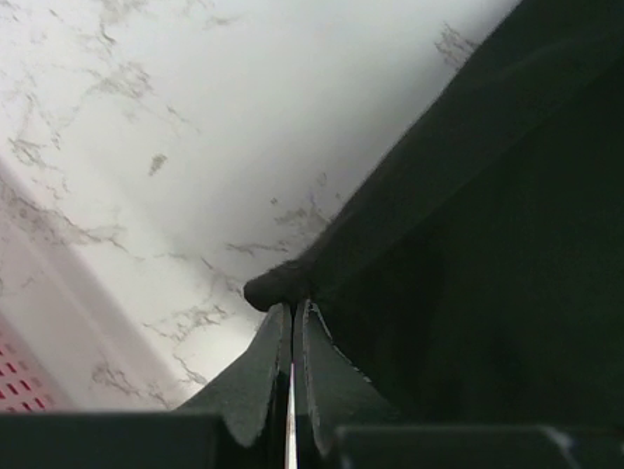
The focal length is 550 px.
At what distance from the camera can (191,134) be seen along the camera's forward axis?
0.892 ft

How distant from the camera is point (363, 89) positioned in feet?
0.860

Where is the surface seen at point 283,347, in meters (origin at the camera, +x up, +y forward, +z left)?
(-0.023, 0.112, 0.006)

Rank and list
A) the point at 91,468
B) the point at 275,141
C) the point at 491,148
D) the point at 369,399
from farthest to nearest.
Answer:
the point at 275,141, the point at 491,148, the point at 369,399, the point at 91,468

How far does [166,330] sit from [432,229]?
5.55 inches

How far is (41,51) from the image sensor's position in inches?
11.00

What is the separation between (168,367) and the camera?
0.277 metres

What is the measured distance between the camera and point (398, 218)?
251mm

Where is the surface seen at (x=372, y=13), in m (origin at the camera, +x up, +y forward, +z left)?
(0.104, 0.261, -0.028)

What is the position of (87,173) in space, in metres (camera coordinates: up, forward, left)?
(0.031, 0.279, 0.115)

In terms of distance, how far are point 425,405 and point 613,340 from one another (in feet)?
0.297

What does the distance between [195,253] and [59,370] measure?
98mm

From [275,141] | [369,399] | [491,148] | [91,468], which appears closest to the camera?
[91,468]

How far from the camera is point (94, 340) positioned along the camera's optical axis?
0.921ft

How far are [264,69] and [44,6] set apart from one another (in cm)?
12.0

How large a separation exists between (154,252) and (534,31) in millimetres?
206

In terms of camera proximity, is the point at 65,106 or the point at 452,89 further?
the point at 65,106

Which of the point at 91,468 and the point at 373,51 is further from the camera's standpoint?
the point at 373,51

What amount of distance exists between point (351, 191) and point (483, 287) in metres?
0.076

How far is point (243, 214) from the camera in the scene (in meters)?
0.270

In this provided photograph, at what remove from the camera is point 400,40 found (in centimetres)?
26.0

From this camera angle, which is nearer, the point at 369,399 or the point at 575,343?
the point at 369,399

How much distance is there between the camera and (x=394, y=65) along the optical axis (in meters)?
0.260
